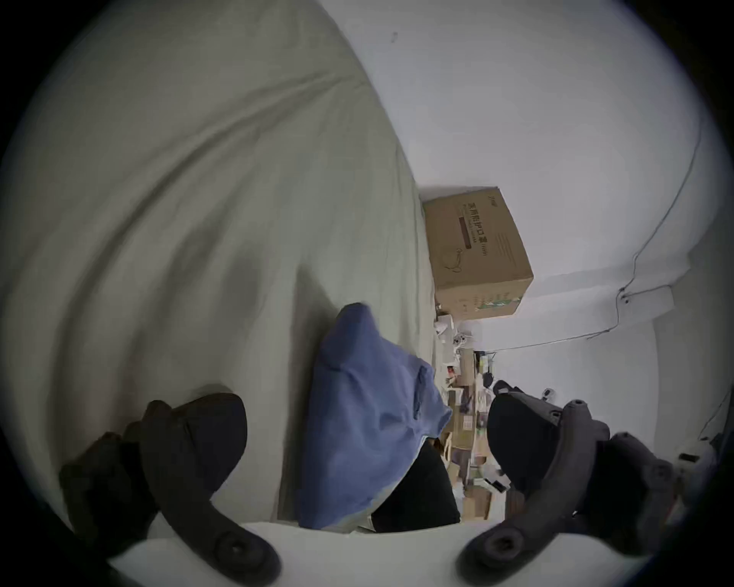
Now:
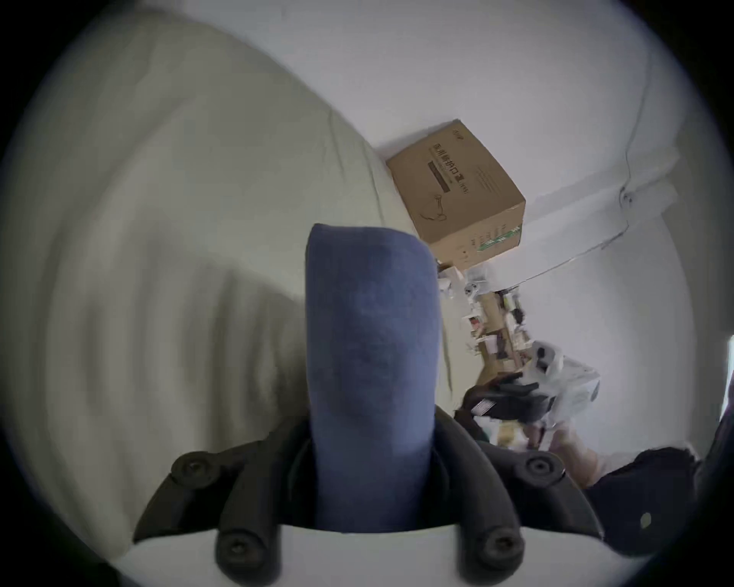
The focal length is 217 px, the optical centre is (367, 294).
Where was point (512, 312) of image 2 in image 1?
[482, 374]
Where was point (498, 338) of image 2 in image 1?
[465, 393]
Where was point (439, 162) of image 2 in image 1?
[469, 220]
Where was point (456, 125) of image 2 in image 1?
[494, 192]
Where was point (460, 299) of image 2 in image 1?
[447, 345]
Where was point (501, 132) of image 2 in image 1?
[530, 210]
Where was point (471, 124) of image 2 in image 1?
[507, 195]
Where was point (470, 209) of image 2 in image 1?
[483, 269]
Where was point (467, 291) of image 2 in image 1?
[455, 341]
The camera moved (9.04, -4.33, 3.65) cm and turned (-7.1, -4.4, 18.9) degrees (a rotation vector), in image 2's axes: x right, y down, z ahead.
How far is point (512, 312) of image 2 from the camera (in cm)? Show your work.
Match in image 1: (482, 374)
Lens distortion: too large to triangulate
Depth ~ 253.2 cm
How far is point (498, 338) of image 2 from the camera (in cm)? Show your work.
Match in image 1: (465, 393)
Lens distortion: too large to triangulate
Depth ~ 167.1 cm
